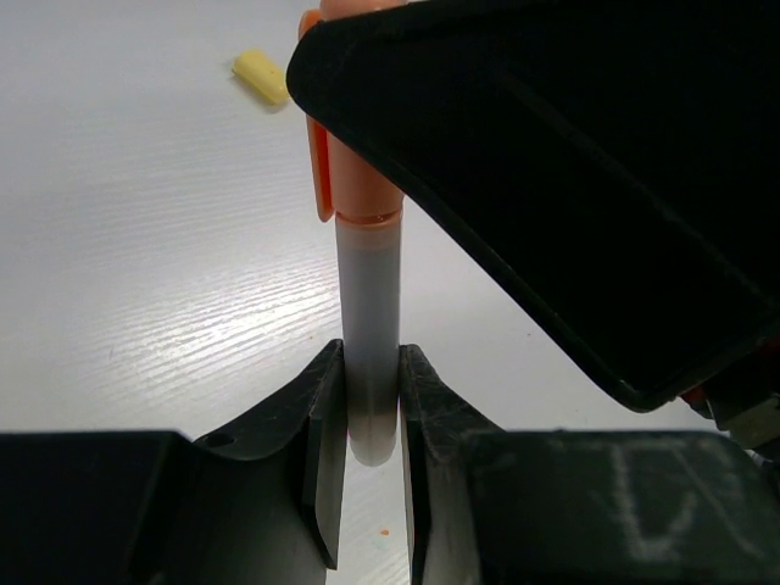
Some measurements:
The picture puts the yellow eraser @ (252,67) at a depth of 32.9 centimetres.
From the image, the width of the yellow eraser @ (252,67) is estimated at 2.1 centimetres.
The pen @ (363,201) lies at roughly 9.9 centimetres from the camera.
